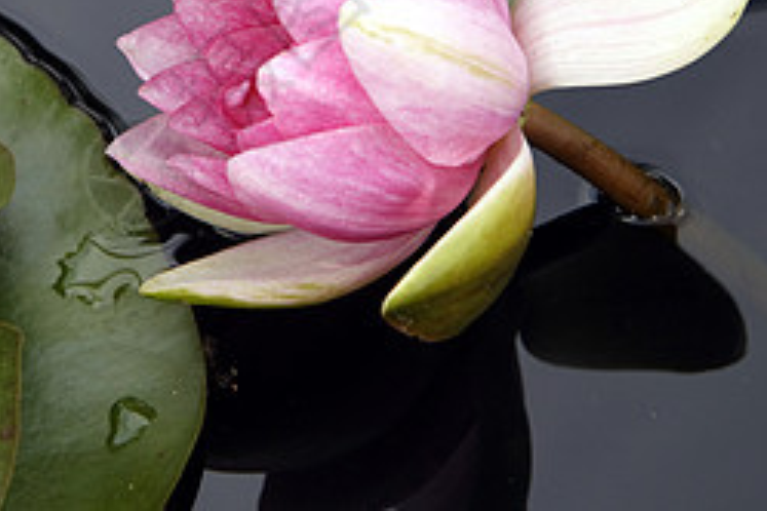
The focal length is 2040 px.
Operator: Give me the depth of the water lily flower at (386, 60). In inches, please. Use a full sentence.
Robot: From where the picture was taken, the water lily flower at (386, 60) is about 11.9 in away.
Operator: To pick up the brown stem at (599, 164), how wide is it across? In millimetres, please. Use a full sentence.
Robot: The true width of the brown stem at (599, 164) is 7 mm.
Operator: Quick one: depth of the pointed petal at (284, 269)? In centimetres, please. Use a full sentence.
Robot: The pointed petal at (284, 269) appears at a camera distance of 33.0 cm.
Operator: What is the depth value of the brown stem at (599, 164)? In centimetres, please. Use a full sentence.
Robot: The distance from the camera to the brown stem at (599, 164) is 34.5 cm.
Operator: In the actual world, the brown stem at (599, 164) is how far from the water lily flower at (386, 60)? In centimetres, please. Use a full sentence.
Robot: The straight-line distance between the brown stem at (599, 164) and the water lily flower at (386, 60) is 6.0 cm.
